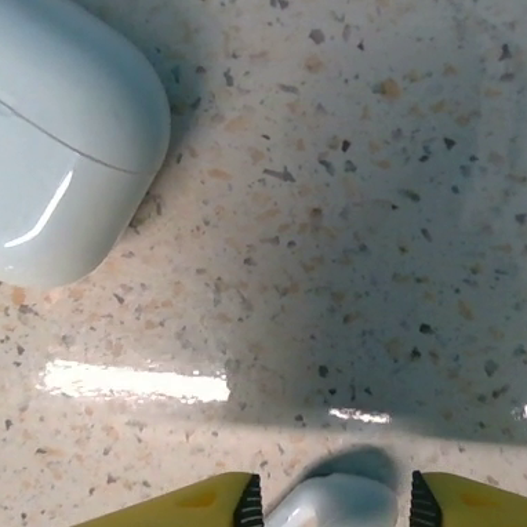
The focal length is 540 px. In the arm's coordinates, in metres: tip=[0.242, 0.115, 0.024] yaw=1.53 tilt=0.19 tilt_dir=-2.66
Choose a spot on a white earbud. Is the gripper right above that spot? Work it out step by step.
White earbud: pixel (342, 518)
Spot straight below the gripper: (342, 446)
Gap right in the image: about 0.000 m
Gap up in the image: about -0.009 m
Image right, in the arm's axes = (cos(yaw), sin(yaw)) = (cos(1.53), sin(1.53)) = (0.041, 0.999)
Image up, in the arm's axes = (-sin(yaw), cos(yaw)) = (-0.999, 0.041)
Move = gap right * image right + gap up * image up = 0.000 * (0.041, 0.999) + (-0.009) * (-0.999, 0.041) = (0.009, 0.000) m
New position = tip + move = (0.242, 0.115) + (0.009, 0.000) = (0.251, 0.115) m
Length of the move = sqrt(0.009^2 + 0.000^2) = 0.009 m
Lined up (within 0.02 m)? 0.009 < 0.02, so yes
